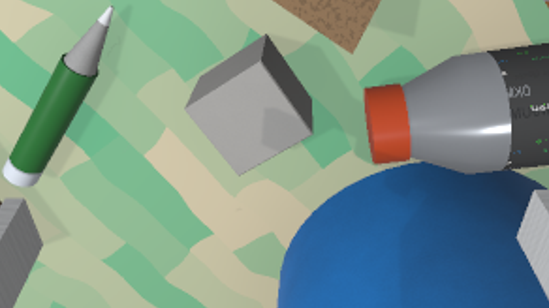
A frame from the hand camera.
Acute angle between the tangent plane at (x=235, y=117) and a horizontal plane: 0°
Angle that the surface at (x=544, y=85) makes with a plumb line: 46°
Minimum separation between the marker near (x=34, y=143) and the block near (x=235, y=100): 3.9 cm
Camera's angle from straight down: 30°
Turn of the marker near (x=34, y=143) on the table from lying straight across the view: 55°
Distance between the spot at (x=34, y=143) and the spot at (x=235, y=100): 9.5 cm
